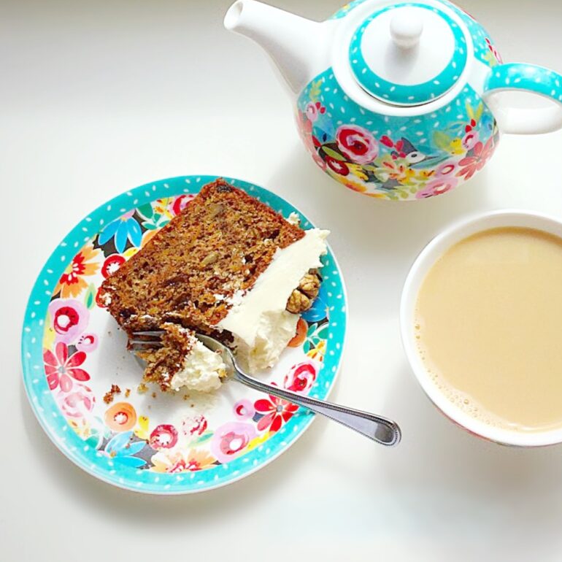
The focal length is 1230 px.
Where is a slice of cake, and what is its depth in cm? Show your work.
Position in the image: (217, 287)
Edges: (130, 336), (316, 228)
Apparent size = sqrt((316 - 130)^2 + (336 - 228)^2) = 215 px
Actual size: about 10.8 cm
Depth = focal length * actual size / apparent size = 1230 * 10.8 / 215 = 61.8 cm
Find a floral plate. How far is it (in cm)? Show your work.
Position in the image: (158, 416)
Edges: (32, 290), (294, 439)
Apparent size = sqrt((294 - 32)^2 + (439 - 290)^2) = 301 px
Actual size: about 15.2 cm
Depth = focal length * actual size / apparent size = 1230 * 15.2 / 301 = 62.1 cm
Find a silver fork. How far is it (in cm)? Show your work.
Position in the image: (318, 406)
Edges: (134, 333), (399, 438)
Apparent size = sqrt((399 - 134)^2 + (438 - 333)^2) = 285 px
Actual size: about 13.8 cm
Depth = focal length * actual size / apparent size = 1230 * 13.8 / 285 = 59.6 cm
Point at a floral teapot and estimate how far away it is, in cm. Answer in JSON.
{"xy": [403, 91], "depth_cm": 56.7}
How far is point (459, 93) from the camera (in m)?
0.571
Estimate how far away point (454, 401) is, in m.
0.583
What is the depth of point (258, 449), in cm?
60.5
